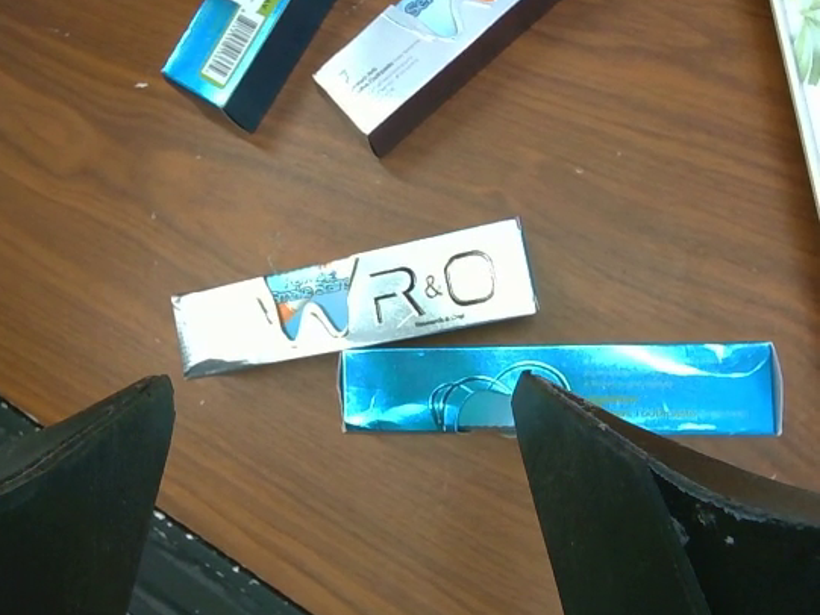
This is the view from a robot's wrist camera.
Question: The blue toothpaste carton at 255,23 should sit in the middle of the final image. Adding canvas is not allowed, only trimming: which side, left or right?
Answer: right

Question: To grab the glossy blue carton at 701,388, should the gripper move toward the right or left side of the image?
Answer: right

